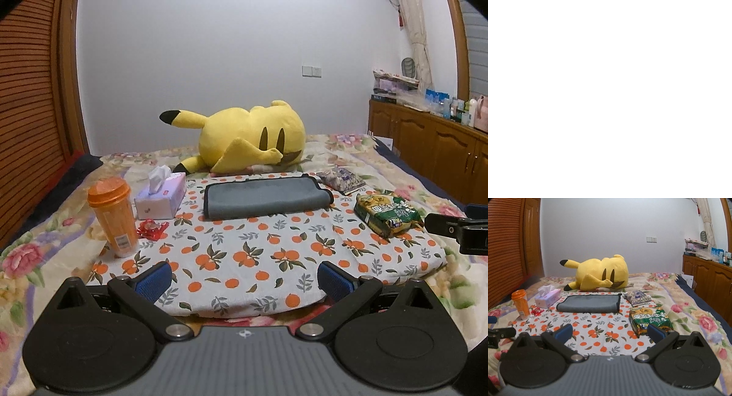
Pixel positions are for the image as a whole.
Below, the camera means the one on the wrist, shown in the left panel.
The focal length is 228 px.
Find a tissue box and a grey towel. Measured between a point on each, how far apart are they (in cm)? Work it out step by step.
Tissue box: at (161, 198), depth ≈ 47.5 cm
Grey towel: at (266, 196), depth ≈ 54.5 cm
Difference in the image plane ≈ 23.5 cm
Depth difference = 54.5 − 47.5 = 7.0 cm
Total distance = √(difference in the image plane² + depth difference²) = √(23.5² + 7.0²) = 24.5 cm
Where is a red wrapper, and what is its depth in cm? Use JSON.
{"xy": [151, 229], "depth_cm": 44.1}
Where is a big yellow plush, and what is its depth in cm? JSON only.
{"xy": [253, 137], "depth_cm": 74.5}
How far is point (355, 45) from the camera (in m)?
1.444
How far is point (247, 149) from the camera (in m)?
0.681
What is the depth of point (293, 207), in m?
0.506
